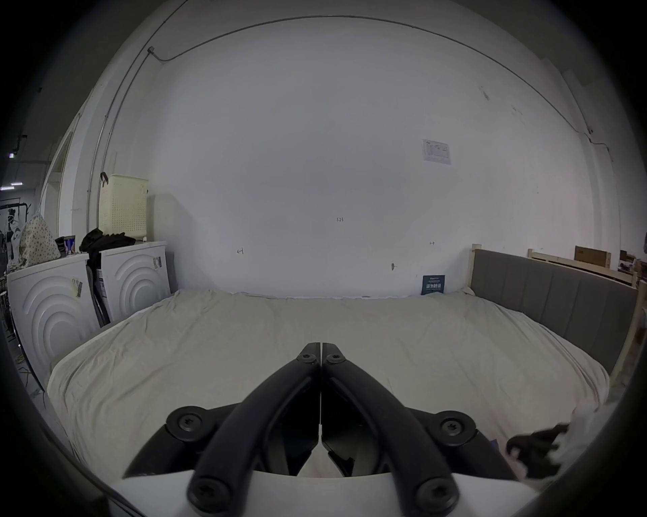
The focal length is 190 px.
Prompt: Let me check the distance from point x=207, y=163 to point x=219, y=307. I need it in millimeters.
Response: It comes to 999mm.

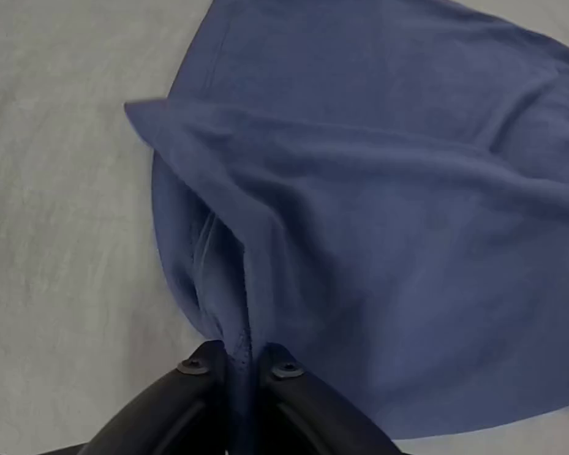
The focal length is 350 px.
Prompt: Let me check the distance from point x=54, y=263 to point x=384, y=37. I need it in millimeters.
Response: It comes to 260mm.

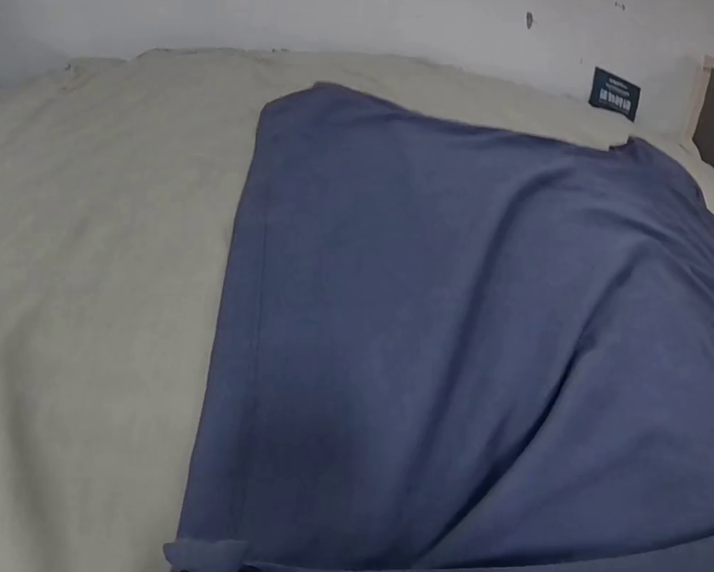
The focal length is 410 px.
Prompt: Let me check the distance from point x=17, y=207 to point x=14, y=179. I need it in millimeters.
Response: It comes to 70mm.

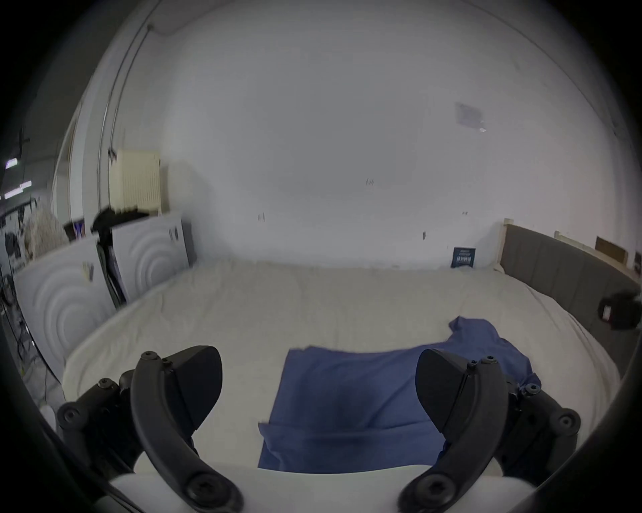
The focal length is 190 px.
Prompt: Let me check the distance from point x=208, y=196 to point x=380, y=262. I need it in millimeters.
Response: It comes to 1218mm.

